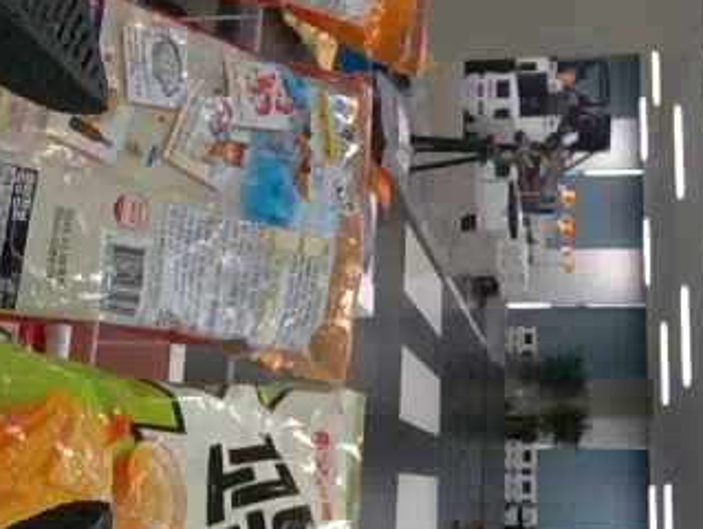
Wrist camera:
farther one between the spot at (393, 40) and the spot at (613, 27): The spot at (613, 27)
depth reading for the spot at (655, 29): 2.30 m
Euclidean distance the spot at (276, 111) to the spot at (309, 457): 0.17 m
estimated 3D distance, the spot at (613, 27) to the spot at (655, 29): 0.11 m
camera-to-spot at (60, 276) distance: 0.37 m
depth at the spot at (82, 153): 0.38 m
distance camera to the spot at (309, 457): 0.39 m
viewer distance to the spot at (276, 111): 0.43 m
